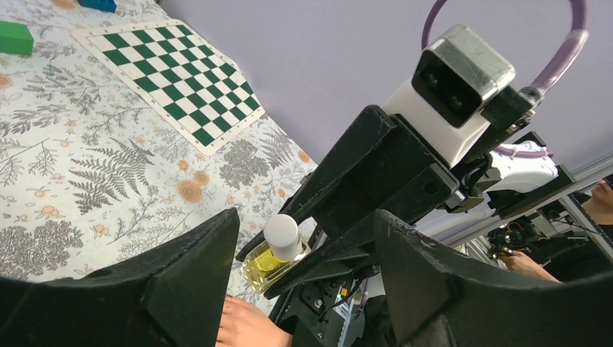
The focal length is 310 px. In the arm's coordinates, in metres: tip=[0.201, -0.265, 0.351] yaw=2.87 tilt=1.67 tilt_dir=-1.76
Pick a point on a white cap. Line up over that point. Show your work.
White cap: at (282, 236)
Going straight down, the gripper lands at: (260, 250)
Error right in the picture ≈ -0.006 m, ignoring height (the point only appears right of the landing spot because of the viewpoint)
Error up in the picture ≈ -0.011 m, ignoring height (the point only appears above the landing spot because of the viewpoint)
Picture right, in the arm's axes = (cos(yaw), sin(yaw)) = (cos(2.87), sin(2.87)) = (-0.963, 0.268)
Picture up, in the arm's axes = (-sin(yaw), cos(yaw)) = (-0.268, -0.963)
Move = error right · picture right + error up · picture up = -0.006 · (-0.963, 0.268) + (-0.011) · (-0.268, -0.963) = (0.009, 0.009) m
New position = tip + move = (0.201, -0.265) + (0.009, 0.009) = (0.210, -0.256) m
Distance to move = √(0.009² + 0.009²) = 0.013 m
Lined up before moving (within 0.02 m)? 0.013 < 0.02, so yes
